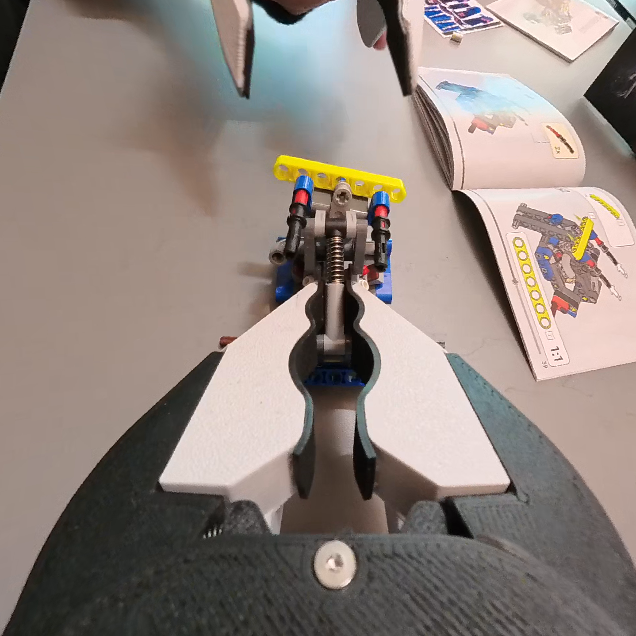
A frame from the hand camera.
[request] Distance of the sticker sheet located at (457, 11) relative to the thin booklet located at (553, 16)?
[reply] Approx. 115 mm
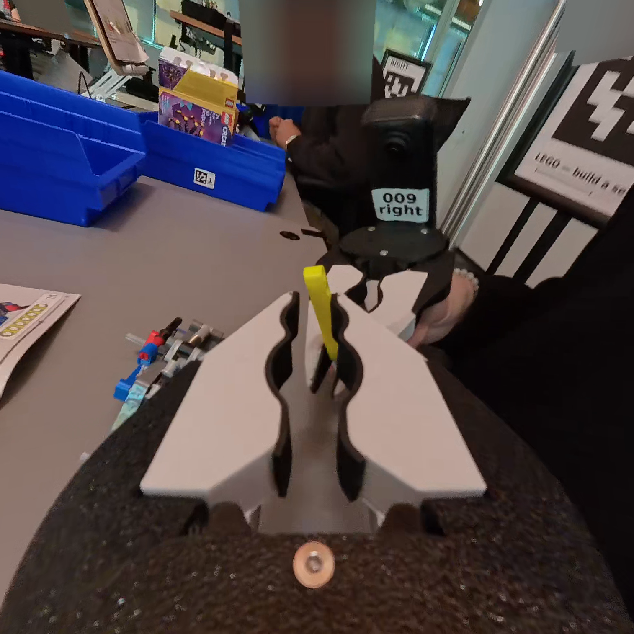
[request] Distance of the point at (482, 60) relative to the beam located at (316, 286)?
[reply] Approx. 4339 mm
